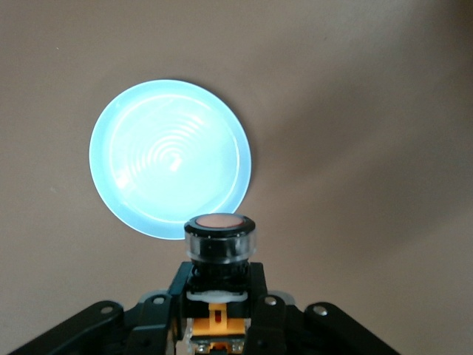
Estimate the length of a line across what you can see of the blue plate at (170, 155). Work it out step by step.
True span ≈ 18.3 cm
Edge pixels: (99, 193), (237, 120)
Span in the image = √((237 − 99)² + (193 − 120)²) = 156 px
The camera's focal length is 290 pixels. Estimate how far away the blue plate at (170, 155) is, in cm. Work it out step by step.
Distance = focal length × true span ÷ span in the image = 290 × 18.3 ÷ 156 = 34.0 cm
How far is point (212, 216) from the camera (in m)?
0.155
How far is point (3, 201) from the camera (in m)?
0.358
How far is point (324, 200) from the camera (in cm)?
35.5
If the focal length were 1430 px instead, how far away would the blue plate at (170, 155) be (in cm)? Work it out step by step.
Distance = focal length × true span ÷ span in the image = 1430 × 18.3 ÷ 156 = 167.8 cm
